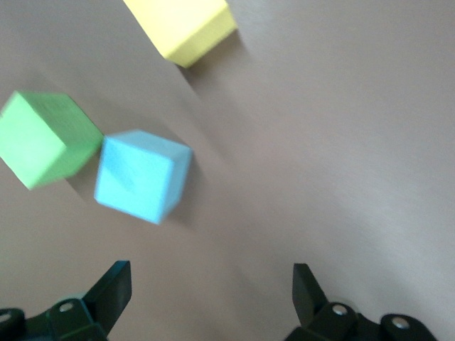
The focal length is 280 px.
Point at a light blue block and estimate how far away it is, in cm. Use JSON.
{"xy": [141, 175], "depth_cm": 22.6}
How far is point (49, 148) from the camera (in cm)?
23.3
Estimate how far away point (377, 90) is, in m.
0.243
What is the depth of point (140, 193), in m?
0.230
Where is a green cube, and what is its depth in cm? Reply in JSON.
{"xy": [46, 138], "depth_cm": 23.2}
